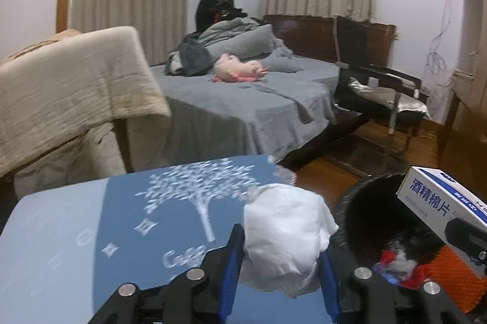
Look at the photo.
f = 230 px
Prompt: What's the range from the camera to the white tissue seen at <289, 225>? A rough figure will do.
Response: 10 centimetres

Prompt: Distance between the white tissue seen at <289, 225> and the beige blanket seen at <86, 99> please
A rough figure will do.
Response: 67 centimetres

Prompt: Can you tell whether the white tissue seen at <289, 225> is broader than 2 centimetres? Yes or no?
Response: yes

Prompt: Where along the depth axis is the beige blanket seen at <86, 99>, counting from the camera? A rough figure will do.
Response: 46 centimetres

